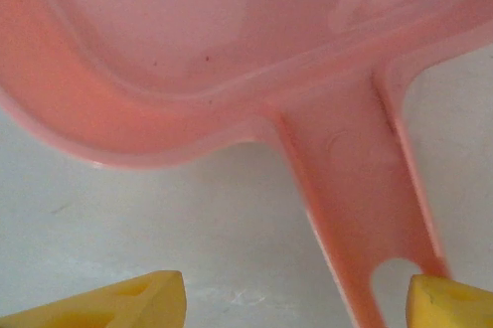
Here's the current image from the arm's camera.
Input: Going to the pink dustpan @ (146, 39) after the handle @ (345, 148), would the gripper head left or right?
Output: Left.
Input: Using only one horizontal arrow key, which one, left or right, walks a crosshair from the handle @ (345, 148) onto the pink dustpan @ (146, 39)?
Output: Left.
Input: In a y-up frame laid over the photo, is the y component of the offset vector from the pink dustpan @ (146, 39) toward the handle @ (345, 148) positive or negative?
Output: Negative.
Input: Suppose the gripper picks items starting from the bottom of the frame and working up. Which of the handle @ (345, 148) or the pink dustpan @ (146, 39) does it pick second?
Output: The pink dustpan.
